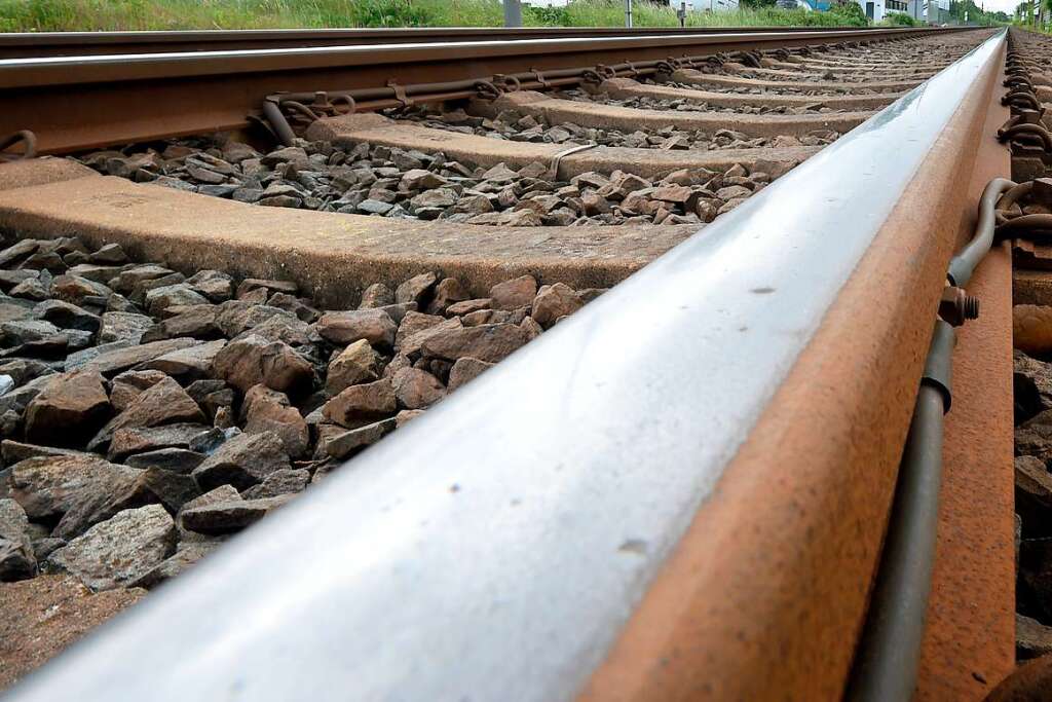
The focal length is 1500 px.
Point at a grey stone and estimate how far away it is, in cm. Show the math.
Pixel: (119, 549)
Edges: (52, 565), (174, 525)
Apparent span = √((174 - 52)² + (565 - 525)²) = 128 px
Physical span ≈ 5.8 cm
Distance from the camera = focal length × physical span / apparent span = 1500 × 5.8 / 128 = 68.0 cm
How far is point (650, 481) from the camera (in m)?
0.40
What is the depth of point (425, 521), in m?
0.40
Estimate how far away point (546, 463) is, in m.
0.41
